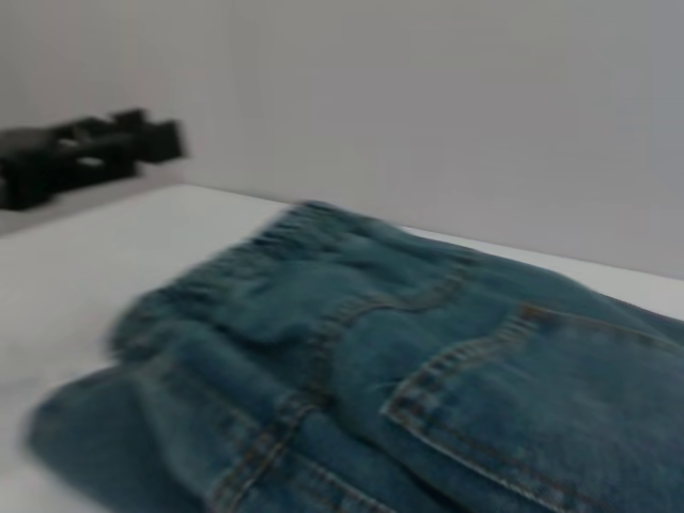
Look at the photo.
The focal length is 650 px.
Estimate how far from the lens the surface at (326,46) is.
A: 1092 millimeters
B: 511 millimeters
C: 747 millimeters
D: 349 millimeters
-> B
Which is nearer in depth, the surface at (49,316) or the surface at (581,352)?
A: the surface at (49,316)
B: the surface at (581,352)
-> B
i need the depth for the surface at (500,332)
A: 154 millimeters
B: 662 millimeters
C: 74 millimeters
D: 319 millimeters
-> D
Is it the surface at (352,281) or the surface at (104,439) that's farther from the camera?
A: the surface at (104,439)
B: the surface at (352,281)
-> B
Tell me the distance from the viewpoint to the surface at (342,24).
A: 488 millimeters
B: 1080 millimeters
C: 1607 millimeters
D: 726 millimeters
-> A
